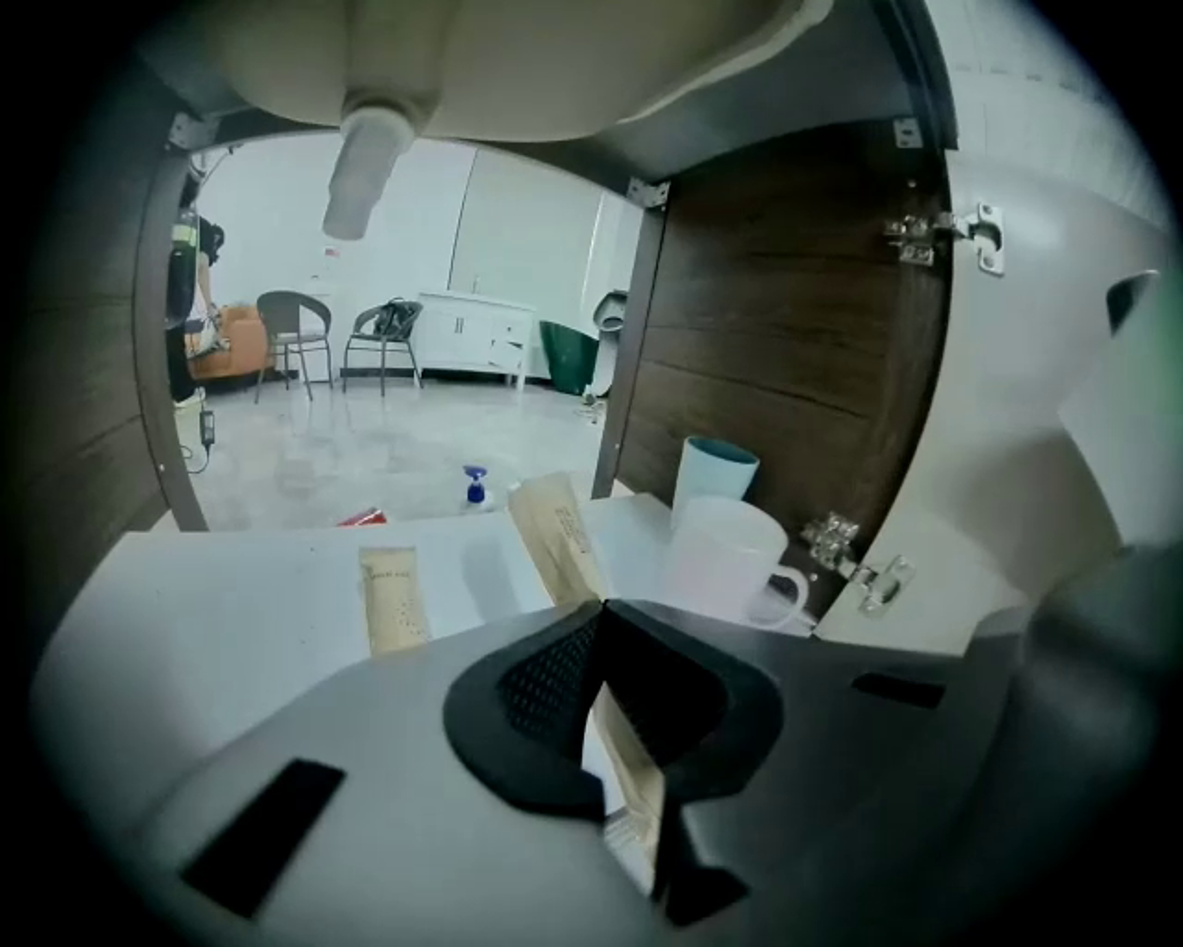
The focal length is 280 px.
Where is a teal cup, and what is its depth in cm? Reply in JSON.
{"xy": [714, 474], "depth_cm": 25.9}
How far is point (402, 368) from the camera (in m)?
2.32
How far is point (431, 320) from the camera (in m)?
1.90
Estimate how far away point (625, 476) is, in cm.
50.4
